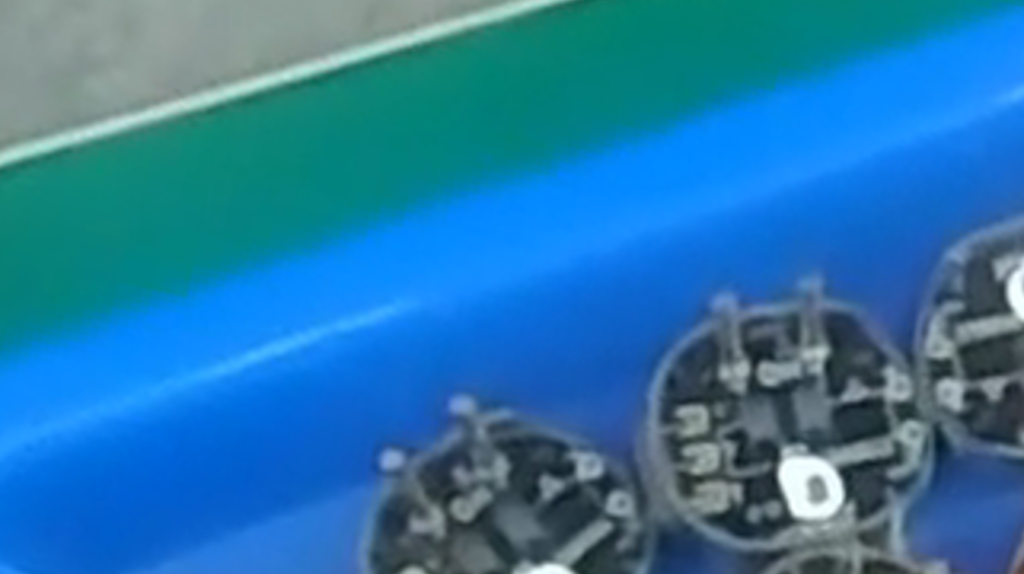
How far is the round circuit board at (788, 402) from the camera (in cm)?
24.3
